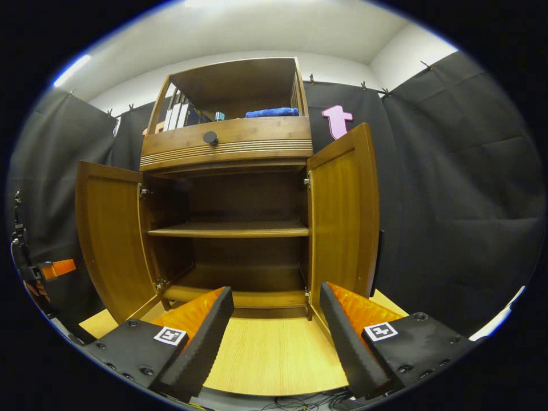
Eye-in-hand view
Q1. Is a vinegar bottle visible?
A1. no

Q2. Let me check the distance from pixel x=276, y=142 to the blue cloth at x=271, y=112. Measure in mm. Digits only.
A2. 140

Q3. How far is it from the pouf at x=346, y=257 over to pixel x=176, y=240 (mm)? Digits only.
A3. not in frame

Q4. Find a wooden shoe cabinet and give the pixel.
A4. x=229, y=145

